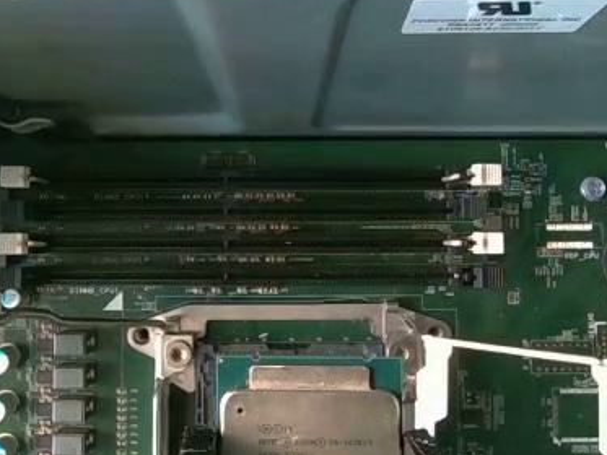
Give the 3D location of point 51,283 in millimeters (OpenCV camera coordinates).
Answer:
(-82, 18, 205)

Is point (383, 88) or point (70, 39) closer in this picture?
point (70, 39)

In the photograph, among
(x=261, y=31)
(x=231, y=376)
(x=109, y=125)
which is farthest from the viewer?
(x=109, y=125)

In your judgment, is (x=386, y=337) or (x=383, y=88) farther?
(x=386, y=337)

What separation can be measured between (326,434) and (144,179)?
103 mm

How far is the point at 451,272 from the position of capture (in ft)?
0.674

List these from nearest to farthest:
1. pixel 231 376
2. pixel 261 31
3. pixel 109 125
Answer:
pixel 261 31 → pixel 231 376 → pixel 109 125

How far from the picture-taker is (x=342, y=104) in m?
0.170

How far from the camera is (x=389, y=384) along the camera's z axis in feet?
0.502

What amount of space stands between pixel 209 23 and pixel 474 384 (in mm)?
150

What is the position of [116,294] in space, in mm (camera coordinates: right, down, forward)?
(-61, 22, 207)

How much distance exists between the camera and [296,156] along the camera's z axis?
0.686ft

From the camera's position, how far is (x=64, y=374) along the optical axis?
19.9 cm

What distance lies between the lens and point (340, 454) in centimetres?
14.9

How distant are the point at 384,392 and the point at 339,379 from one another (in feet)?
0.035

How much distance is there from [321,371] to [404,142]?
0.088 m

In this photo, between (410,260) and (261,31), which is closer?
(261,31)

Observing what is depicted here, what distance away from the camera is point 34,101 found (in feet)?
0.570

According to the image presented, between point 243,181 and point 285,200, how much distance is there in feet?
0.049

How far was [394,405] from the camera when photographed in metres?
0.151

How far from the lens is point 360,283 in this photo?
8.18 inches

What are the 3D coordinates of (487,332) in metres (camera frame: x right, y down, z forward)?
(0.059, 0.033, 0.211)
